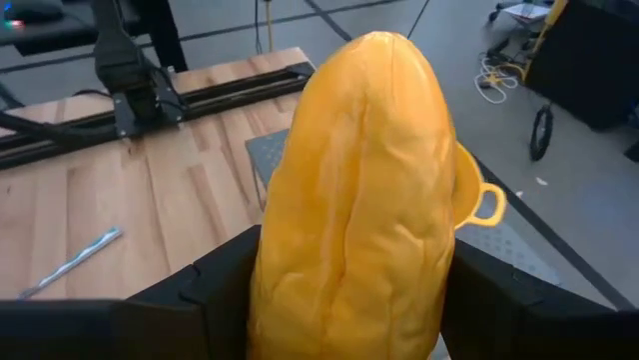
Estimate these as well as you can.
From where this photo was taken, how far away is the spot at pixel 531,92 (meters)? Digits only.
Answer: 2.22
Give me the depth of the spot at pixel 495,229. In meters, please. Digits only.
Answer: 0.36
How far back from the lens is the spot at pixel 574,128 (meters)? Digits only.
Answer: 2.00
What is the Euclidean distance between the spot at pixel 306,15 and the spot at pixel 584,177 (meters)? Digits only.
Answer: 2.44
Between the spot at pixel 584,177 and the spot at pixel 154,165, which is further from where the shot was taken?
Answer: spot at pixel 584,177
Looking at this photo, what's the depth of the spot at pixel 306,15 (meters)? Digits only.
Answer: 2.91
